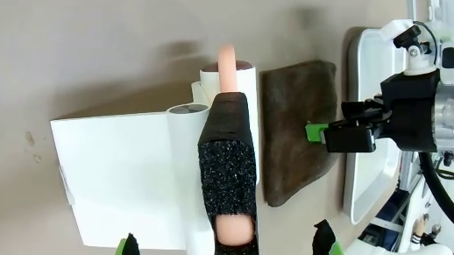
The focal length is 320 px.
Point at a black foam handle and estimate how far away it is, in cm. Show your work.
Position in the image: (228, 185)
Opposite edges: (203, 199), (255, 193)
Size in pixels = √((255 - 203)² + (199 - 193)²) = 52 px
Real size ≈ 2.0 cm
Distance from the camera = focal length · real size / size in pixels = 320 · 2.0 / 52 = 12.3 cm
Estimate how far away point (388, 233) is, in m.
1.939
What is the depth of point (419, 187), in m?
1.732
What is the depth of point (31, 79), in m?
0.190
